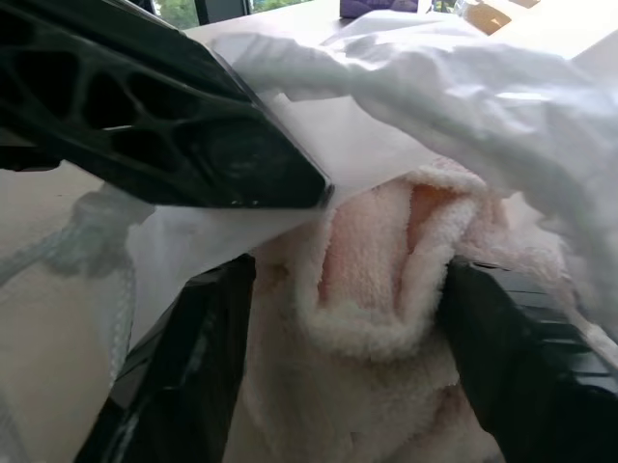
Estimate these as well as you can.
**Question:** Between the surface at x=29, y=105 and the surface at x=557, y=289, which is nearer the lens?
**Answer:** The surface at x=29, y=105

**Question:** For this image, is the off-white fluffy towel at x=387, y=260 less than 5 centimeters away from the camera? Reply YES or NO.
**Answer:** NO

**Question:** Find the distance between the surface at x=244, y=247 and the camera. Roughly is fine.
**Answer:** 9 centimeters

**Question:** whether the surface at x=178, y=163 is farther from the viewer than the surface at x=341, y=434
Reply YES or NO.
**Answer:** NO

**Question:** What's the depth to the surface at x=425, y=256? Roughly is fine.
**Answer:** 9 centimeters

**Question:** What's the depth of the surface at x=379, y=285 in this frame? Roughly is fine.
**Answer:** 8 centimeters

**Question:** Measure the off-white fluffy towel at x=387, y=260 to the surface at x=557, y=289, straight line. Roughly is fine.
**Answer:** 4 centimeters

